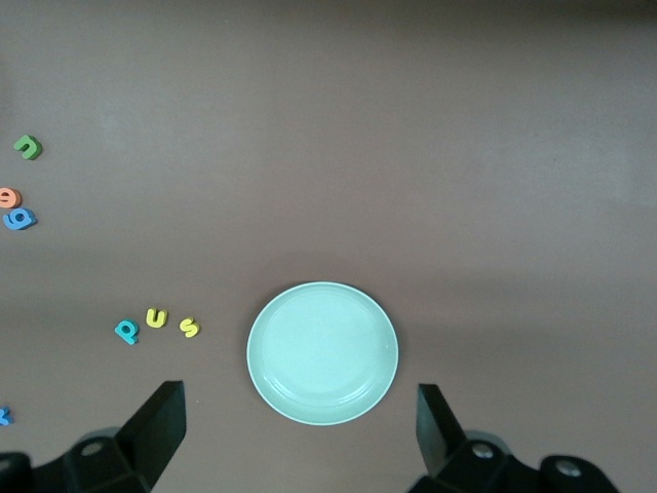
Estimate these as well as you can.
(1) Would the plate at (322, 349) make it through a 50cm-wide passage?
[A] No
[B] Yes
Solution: B
